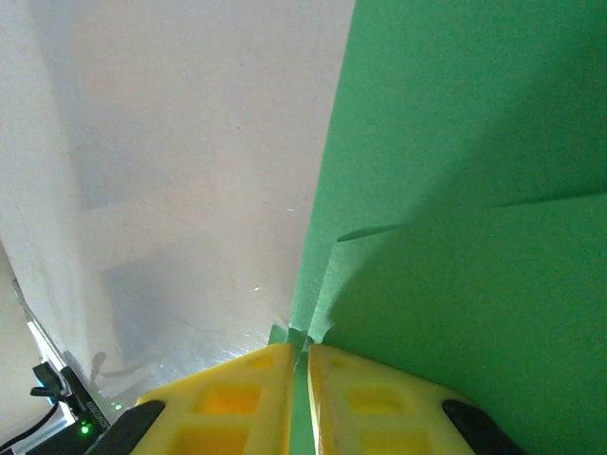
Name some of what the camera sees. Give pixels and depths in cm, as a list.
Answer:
- paper [474, 190]: 5.2 cm

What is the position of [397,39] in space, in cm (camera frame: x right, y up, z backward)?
(1.4, 2.7, -5.2)

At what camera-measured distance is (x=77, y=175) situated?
0.173m

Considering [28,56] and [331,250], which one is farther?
[28,56]

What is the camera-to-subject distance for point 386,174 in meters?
0.061

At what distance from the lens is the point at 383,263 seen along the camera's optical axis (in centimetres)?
6.8

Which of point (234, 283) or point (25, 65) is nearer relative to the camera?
point (234, 283)

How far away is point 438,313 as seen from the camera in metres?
0.064

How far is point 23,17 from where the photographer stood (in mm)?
151

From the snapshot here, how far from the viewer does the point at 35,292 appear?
17.14 inches

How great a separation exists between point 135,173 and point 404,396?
0.360ft

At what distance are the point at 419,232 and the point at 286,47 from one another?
0.040 m

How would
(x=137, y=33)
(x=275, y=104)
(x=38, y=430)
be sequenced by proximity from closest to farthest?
(x=275, y=104) < (x=137, y=33) < (x=38, y=430)

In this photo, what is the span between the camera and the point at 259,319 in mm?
105

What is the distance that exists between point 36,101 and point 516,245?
212 mm

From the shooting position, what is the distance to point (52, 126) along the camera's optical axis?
0.570 ft

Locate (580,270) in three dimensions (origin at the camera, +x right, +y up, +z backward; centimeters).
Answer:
(3.6, -0.5, -4.7)

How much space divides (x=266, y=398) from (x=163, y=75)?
0.082 meters
